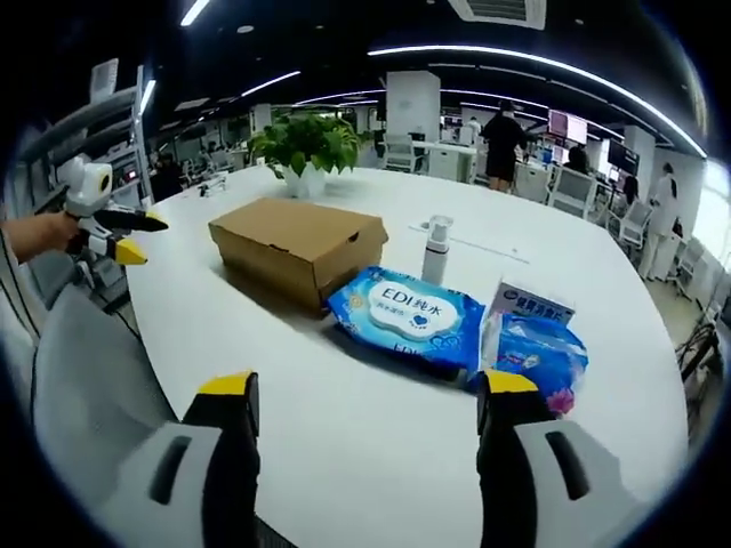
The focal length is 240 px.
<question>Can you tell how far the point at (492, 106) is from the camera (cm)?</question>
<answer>440.5 cm</answer>
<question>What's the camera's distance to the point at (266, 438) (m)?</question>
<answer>0.173 m</answer>
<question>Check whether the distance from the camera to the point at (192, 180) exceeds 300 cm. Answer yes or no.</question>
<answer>Yes</answer>
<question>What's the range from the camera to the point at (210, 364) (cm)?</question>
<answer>23.9 cm</answer>
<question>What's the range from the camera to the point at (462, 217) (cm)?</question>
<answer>61.4 cm</answer>
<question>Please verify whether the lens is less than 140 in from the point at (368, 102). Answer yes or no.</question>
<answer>No</answer>
